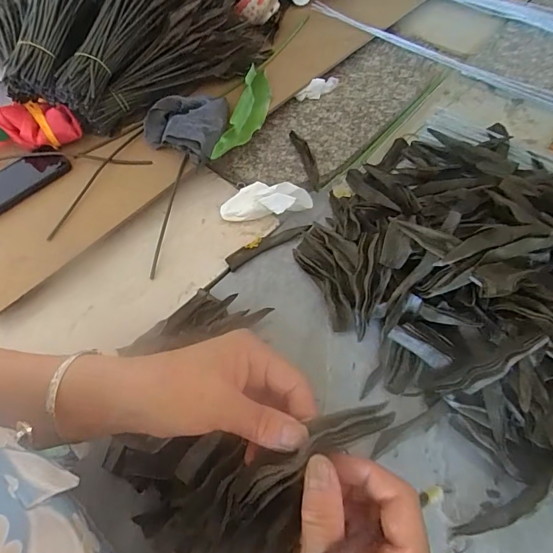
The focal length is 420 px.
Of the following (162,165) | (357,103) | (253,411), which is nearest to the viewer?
(253,411)

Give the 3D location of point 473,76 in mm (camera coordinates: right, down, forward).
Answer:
(329, -341, 695)

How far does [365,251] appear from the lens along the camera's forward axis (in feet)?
1.478

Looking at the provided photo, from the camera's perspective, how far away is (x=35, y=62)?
21.10 inches

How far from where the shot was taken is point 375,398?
42.7 cm

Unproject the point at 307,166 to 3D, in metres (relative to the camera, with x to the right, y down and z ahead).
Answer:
(0.042, -0.154, 0.566)

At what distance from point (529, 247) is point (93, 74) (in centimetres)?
57.7

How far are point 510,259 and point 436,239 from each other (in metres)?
0.062

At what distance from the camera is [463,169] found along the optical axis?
1.756 feet

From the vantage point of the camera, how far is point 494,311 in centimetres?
39.5

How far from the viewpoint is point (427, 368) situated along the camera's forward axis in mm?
416

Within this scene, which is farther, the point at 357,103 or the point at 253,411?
the point at 357,103

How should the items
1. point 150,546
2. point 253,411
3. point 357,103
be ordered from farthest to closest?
point 357,103
point 150,546
point 253,411

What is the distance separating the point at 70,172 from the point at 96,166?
0.128 feet

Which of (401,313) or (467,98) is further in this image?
(467,98)

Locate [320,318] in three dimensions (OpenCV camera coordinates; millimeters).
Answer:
(46, 42, 465)

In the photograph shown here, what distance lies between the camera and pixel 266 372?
0.898ft

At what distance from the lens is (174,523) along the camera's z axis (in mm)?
349

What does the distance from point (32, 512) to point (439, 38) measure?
90.1 cm

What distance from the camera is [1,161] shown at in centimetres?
59.4

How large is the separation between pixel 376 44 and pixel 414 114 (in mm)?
182

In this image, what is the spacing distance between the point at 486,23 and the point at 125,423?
90.1 centimetres

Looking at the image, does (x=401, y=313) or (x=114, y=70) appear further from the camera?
(x=114, y=70)
